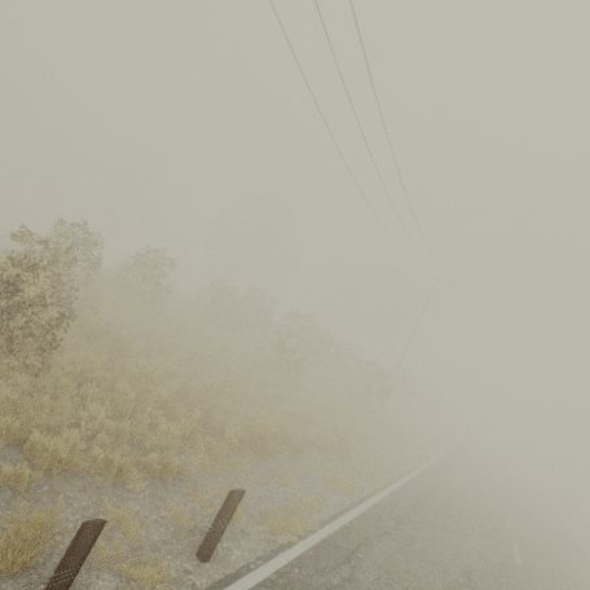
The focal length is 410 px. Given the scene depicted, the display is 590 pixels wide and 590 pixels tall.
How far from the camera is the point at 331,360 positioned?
28601mm

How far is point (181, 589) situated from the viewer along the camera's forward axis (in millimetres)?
5275

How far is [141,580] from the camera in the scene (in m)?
4.98

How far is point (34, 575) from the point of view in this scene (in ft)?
14.2

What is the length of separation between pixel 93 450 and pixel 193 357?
9.52 m

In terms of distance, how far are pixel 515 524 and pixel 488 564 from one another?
8.12 m

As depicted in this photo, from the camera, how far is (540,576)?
13.4 meters

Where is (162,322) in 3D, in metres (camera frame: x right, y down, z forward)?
(-5.37, 1.06, 16.56)

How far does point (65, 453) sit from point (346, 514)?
6.41m

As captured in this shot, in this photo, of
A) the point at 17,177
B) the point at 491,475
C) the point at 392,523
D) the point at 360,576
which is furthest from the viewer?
the point at 17,177

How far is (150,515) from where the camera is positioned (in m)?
6.21

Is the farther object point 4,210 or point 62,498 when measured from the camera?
point 4,210

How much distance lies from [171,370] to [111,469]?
595 cm

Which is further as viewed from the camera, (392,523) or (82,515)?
(392,523)

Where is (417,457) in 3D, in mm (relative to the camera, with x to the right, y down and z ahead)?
(5818, 7703, 21485)

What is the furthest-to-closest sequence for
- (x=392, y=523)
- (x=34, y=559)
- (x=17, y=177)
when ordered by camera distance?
(x=17, y=177)
(x=392, y=523)
(x=34, y=559)

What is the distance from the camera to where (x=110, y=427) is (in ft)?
24.6

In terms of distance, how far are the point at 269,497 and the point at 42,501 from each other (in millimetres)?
4715

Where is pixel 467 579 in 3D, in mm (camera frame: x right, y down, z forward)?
(3704, 6091, 10037)

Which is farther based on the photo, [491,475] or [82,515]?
[491,475]

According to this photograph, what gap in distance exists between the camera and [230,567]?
6.15 m

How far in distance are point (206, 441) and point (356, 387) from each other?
17661 millimetres
